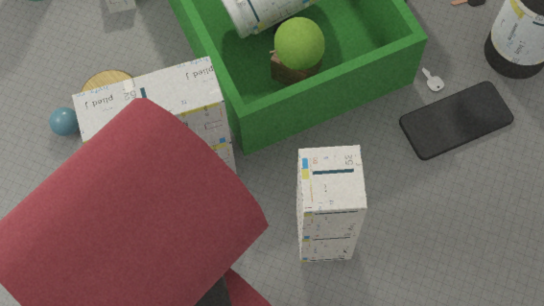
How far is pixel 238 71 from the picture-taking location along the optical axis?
1.03m

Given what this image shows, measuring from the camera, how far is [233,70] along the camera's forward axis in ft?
3.38

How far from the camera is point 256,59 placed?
1.04m

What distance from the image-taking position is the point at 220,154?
89.0cm

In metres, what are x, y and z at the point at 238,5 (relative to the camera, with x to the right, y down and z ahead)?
(-0.045, -0.197, 0.964)

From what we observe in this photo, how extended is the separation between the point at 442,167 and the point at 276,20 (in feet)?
0.98

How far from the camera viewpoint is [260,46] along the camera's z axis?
3.426 ft

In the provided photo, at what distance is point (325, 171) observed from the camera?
75.1cm

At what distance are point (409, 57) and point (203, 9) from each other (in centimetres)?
32.2

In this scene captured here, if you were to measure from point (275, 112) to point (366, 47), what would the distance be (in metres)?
0.21

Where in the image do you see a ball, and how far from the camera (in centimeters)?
[63,121], 96.6 centimeters

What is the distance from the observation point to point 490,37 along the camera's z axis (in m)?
1.00

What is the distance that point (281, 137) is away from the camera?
3.223 ft

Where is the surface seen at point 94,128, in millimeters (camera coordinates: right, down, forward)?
(-184, -26, 755)
